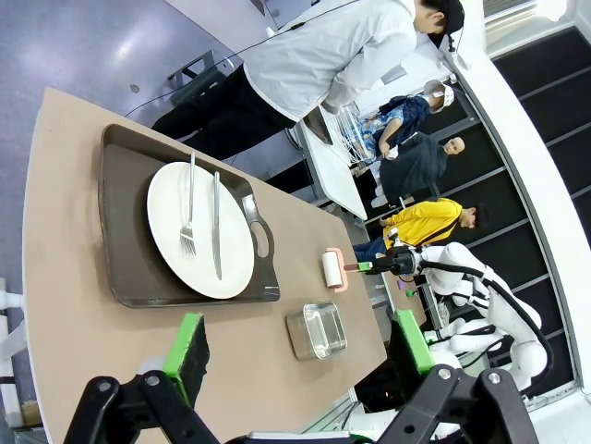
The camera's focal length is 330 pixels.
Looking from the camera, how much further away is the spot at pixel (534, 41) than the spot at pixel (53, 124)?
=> ~2.7 meters
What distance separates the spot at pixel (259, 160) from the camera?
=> ~2.8 meters
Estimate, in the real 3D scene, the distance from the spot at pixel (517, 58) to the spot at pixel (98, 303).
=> ~4.7 meters
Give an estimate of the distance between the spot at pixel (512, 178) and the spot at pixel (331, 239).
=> ~3.3 meters
